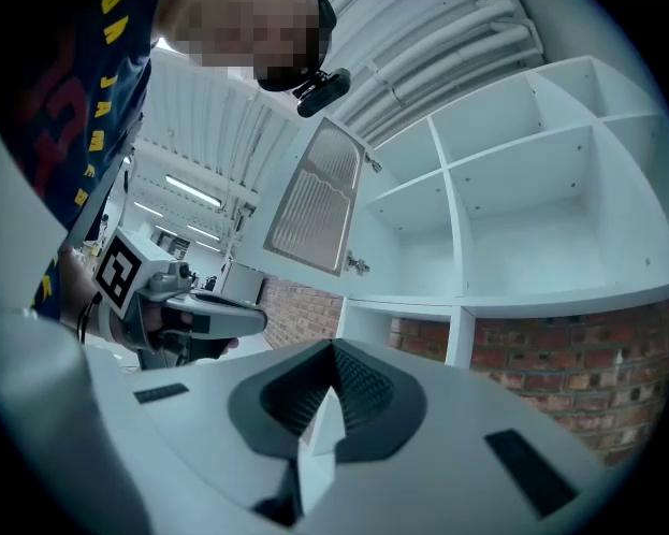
Estimate the camera's range to the spot at pixel (309, 401).
8.0 cm.

Which has the larger distance to the camera, the spot at pixel (287, 314) or the spot at pixel (222, 182)?
The spot at pixel (222, 182).

For my depth test, please say which of the spot at pixel (340, 348) and the spot at pixel (394, 222) is the farther object.
The spot at pixel (394, 222).

The spot at pixel (471, 169) — depth?
28.6 cm.

At what distance from the camera does the spot at pixel (201, 153) appear?
182.4 cm.

need distance the spot at pixel (222, 182) to the spot at pixel (309, 401)
348.8 cm.

distance from the spot at pixel (394, 222) to the spot at pixel (340, 348)?
59.0 cm.

